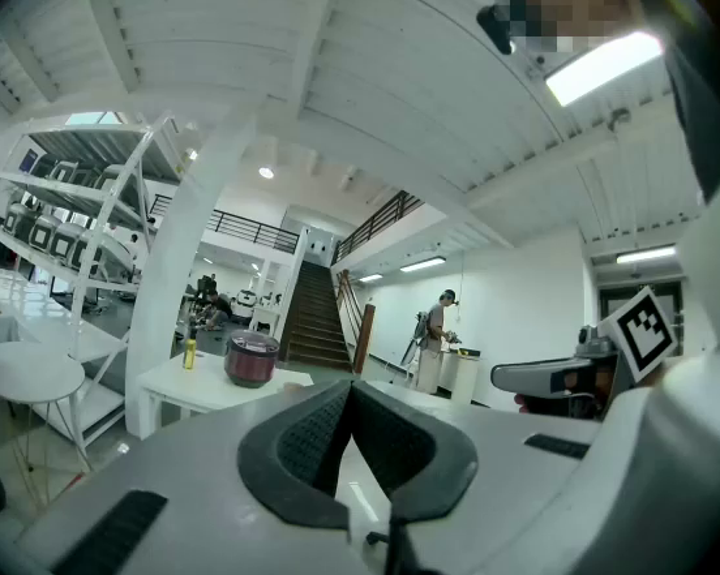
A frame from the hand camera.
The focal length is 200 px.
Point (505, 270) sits 2642 mm from the camera.
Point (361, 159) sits 1673 mm from the camera.
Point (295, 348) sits 3361 mm from the camera.
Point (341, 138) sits 1531 mm from the camera.
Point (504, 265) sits 2684 mm from the camera.
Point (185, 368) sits 700 mm from the camera.
